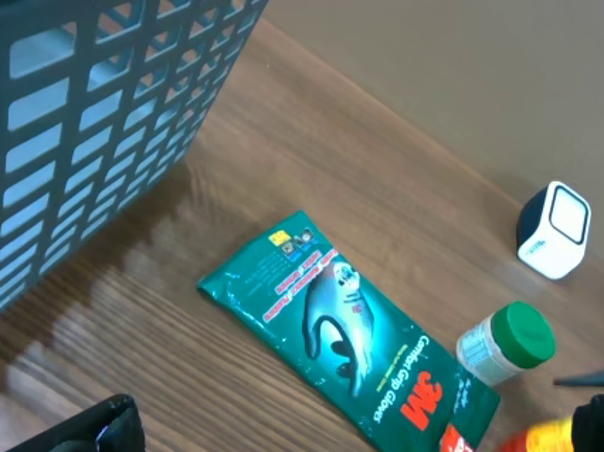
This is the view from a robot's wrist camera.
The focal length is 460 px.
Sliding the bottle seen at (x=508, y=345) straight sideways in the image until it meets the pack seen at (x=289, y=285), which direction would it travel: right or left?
Left.

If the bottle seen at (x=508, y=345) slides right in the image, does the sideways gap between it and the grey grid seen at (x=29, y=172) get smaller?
No.

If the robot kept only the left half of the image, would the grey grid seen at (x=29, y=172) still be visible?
Yes.

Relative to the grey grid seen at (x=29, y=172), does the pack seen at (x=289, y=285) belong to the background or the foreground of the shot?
The background.

